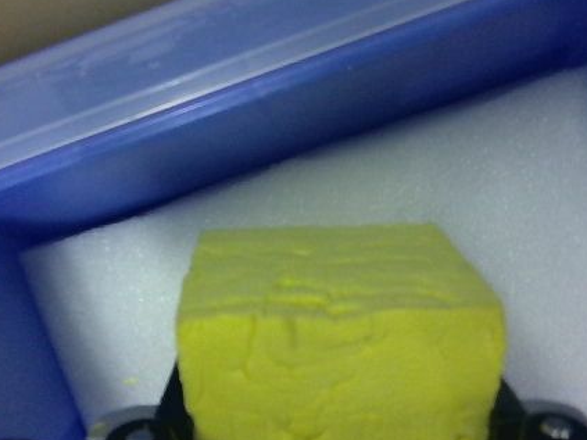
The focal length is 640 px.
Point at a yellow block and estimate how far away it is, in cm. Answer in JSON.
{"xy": [340, 346], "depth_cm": 13.4}
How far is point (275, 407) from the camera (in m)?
0.14
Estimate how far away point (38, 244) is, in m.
0.20
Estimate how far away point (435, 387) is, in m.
0.13
